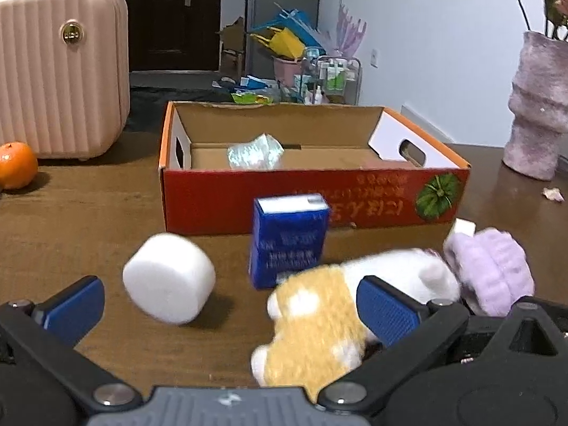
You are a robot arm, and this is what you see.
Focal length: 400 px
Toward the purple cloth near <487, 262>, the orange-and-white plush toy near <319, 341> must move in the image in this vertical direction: up.
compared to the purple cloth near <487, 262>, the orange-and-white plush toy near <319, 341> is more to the left in this shot.
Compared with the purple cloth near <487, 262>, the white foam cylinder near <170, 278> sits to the left in the photo.
